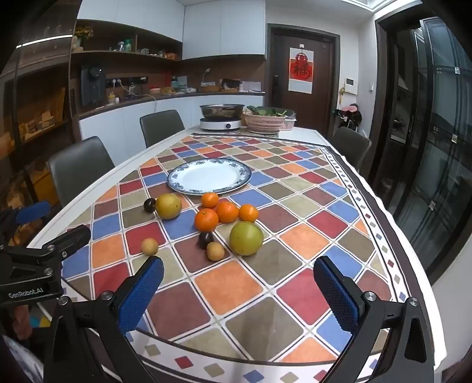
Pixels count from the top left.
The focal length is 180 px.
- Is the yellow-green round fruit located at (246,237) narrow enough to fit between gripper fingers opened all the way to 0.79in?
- No.
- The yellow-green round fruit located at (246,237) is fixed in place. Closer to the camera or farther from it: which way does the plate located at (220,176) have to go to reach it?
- Closer.
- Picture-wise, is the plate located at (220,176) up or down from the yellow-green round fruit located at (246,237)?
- Up.
